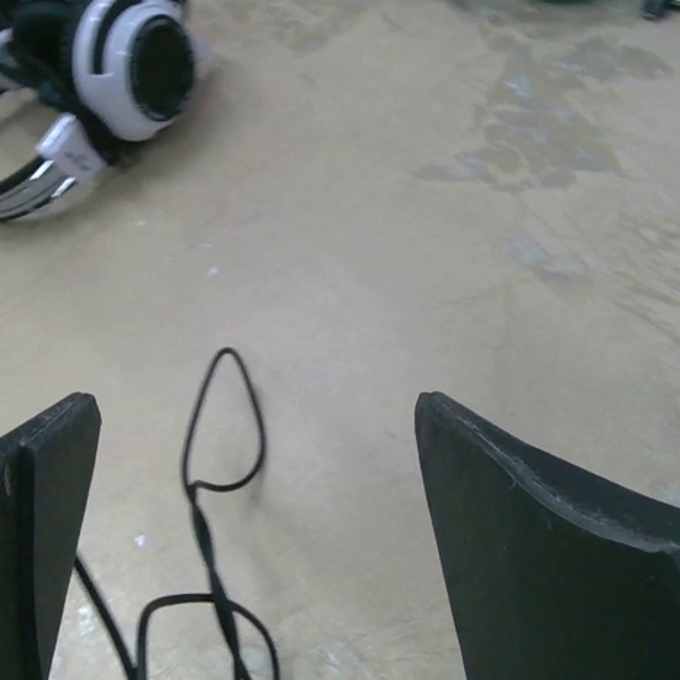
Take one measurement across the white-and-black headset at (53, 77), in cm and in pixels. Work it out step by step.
Physical size ≈ 12.4 cm
Edges: (9, 18), (115, 159)
Apparent size = √((115 - 9)² + (159 - 18)²) = 176 px
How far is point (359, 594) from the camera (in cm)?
28.9
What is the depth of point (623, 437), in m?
0.296
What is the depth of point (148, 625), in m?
0.304
